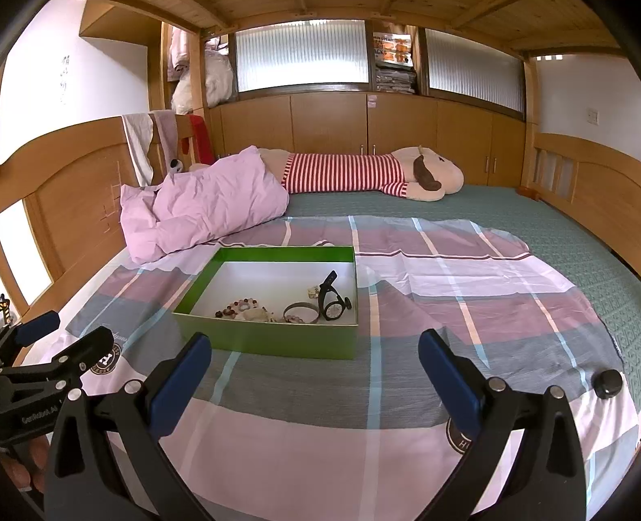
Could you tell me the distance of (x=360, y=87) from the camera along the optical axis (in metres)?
1.075

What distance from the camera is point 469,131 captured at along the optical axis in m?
1.067

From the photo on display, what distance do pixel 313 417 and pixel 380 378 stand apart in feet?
0.340

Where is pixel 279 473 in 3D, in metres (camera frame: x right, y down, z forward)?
(-0.043, 0.230, 0.194)

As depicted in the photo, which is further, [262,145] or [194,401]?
[262,145]

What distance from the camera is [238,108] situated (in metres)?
1.074

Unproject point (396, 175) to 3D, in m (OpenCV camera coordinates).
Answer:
(0.321, -0.358, 0.978)

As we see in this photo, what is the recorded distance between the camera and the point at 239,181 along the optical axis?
73.5cm

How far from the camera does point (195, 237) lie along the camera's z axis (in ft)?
2.085

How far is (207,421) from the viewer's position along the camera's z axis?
0.802 feet

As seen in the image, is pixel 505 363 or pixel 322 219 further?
pixel 322 219

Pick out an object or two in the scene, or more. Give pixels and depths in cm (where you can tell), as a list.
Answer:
- green box (272, 343): 32.6 cm
- long striped plush toy (361, 172): 101.5 cm
- black watch (334, 304): 42.0 cm
- bead bracelet (236, 306)
- metal bangle (301, 313)
- pink pillow (198, 205): 64.9 cm

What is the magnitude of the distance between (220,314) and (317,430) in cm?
26.4

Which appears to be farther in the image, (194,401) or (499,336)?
(499,336)

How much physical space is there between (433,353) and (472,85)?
1573 mm

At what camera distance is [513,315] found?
36.3 cm

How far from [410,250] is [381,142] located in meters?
0.812

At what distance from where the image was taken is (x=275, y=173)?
3.294 ft
